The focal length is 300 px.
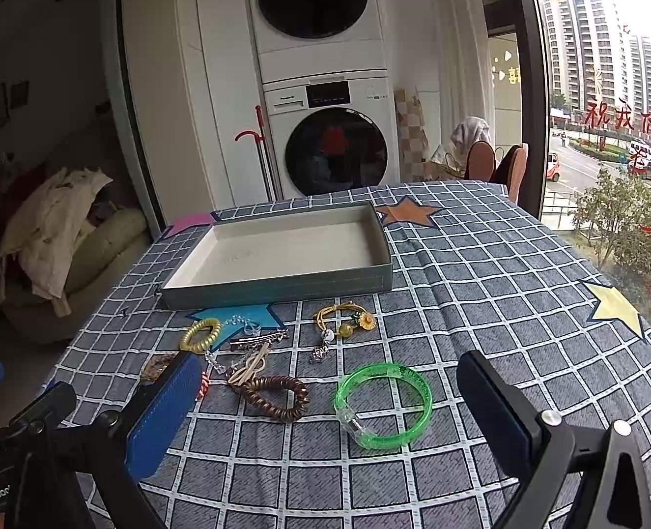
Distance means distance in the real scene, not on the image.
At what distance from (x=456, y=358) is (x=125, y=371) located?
13.68 inches

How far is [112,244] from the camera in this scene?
0.940 meters

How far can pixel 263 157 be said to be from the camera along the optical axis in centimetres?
120.1

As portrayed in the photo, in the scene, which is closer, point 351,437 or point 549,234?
point 351,437

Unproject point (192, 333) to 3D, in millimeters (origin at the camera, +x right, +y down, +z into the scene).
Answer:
(-152, 79, 318)

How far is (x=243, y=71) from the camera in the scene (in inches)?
46.50

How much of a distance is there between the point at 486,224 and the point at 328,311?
1.051 feet

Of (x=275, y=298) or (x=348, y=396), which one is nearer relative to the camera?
(x=348, y=396)

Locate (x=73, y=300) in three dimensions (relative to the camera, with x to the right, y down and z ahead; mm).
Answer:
(-1046, 146, 928)

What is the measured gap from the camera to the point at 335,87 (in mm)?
1224

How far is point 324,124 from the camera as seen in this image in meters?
1.313

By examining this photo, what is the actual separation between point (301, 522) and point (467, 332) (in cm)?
22.1

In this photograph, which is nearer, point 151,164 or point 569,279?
point 569,279

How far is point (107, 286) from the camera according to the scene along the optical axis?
37.85 inches

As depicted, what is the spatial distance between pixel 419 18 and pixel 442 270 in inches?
60.13

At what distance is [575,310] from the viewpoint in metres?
0.251

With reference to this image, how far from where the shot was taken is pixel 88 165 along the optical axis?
1206 mm
